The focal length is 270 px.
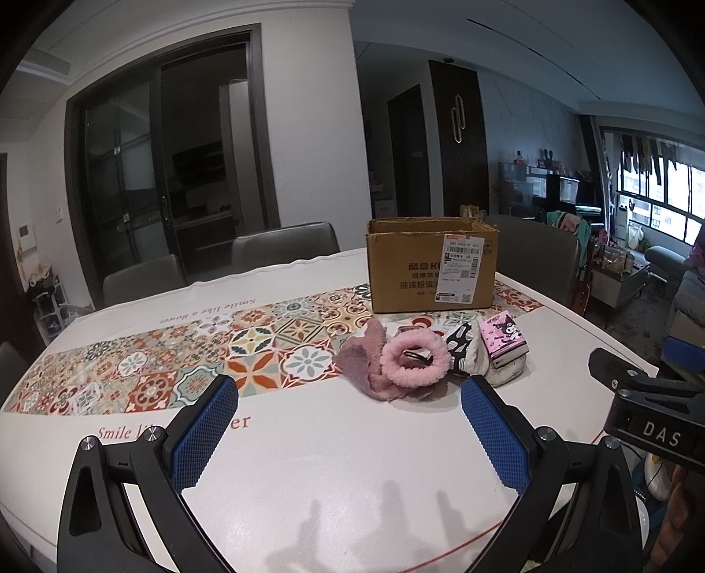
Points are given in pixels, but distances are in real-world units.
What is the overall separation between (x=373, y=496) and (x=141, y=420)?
0.332 meters

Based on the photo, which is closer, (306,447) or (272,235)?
(306,447)

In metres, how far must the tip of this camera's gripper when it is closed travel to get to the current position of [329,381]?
0.233

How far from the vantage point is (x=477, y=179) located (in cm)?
257.5

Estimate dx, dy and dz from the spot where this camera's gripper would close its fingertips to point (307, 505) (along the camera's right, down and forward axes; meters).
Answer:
(-0.038, 0.152, 0.062)

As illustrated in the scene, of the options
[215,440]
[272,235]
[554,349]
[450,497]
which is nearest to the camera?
[215,440]

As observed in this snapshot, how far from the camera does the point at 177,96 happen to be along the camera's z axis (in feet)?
5.022

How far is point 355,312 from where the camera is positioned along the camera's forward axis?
0.517m

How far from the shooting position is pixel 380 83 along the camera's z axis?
274.2cm

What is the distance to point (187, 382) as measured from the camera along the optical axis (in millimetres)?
359

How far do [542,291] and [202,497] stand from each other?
29.25 inches

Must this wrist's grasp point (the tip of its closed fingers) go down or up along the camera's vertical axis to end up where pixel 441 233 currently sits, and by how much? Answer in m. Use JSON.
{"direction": "up", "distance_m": 0.143}

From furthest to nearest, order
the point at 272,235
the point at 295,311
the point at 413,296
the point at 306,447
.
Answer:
the point at 272,235 → the point at 295,311 → the point at 413,296 → the point at 306,447

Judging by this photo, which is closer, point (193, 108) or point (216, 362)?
point (216, 362)

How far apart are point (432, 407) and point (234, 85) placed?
2.055 metres

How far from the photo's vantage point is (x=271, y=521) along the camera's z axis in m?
0.175

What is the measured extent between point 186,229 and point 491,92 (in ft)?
13.823

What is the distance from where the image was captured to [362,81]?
2648mm

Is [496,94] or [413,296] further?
[496,94]

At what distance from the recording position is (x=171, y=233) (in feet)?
4.793

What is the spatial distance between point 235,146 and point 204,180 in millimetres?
2079

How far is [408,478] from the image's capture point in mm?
210

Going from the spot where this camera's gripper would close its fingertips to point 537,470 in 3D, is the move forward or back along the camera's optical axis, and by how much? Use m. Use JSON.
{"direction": "back", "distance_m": 0.082}

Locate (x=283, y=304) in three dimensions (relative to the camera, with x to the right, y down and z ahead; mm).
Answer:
(-144, 10, 579)

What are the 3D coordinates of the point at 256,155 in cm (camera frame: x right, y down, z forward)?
(-55.9, -87.2, 140.0)

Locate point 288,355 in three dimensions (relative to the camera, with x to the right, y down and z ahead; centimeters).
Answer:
(-9.5, 8.6, 41.1)

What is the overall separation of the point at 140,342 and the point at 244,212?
1.399 metres
